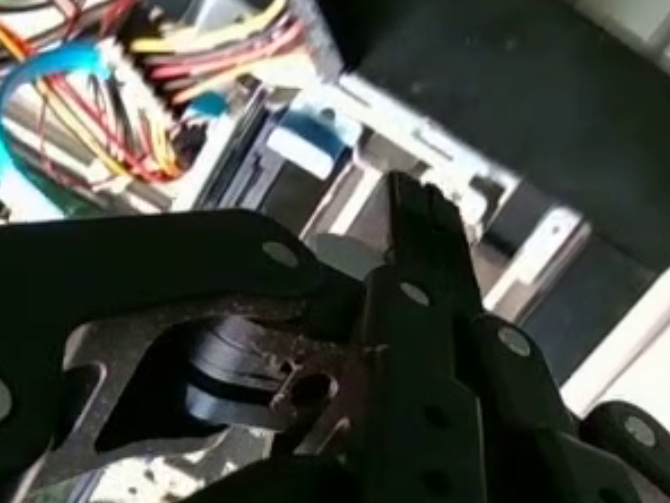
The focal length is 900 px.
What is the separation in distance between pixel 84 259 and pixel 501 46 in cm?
11.6

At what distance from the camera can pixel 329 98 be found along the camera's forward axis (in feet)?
0.66

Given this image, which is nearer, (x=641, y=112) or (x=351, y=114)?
(x=641, y=112)

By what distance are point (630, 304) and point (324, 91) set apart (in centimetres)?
8.4

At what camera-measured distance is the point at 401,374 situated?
0.10 meters

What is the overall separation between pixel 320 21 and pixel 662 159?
0.254 ft

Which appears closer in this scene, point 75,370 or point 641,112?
point 75,370

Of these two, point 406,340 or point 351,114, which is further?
point 351,114

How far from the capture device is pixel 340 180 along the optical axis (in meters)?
0.22

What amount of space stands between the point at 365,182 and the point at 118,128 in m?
0.12

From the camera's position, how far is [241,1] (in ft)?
0.63

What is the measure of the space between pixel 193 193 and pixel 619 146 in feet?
0.35

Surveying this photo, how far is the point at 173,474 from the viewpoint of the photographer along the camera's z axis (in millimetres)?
441

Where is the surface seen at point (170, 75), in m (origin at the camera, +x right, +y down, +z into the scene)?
(-0.036, -0.039, 0.201)

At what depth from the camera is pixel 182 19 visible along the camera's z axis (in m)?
0.20

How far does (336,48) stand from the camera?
17.7 centimetres

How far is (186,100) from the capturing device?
0.21m

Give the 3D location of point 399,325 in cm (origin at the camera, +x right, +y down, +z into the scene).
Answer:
(0.8, 0.9, 11.3)

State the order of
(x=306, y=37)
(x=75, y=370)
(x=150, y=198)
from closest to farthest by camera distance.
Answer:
1. (x=75, y=370)
2. (x=306, y=37)
3. (x=150, y=198)

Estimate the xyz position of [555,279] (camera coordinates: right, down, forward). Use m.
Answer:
(0.050, 0.007, 0.203)

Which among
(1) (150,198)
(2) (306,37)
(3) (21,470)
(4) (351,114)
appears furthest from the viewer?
(1) (150,198)

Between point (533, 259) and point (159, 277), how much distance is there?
0.416 ft

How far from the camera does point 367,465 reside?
0.269 ft
